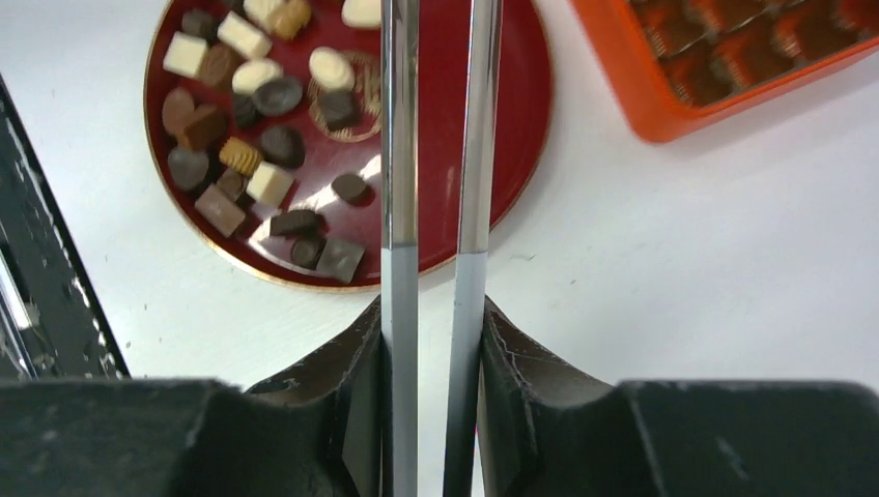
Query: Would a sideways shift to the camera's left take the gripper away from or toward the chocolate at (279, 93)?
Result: toward
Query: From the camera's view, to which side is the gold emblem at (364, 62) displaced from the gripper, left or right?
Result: left
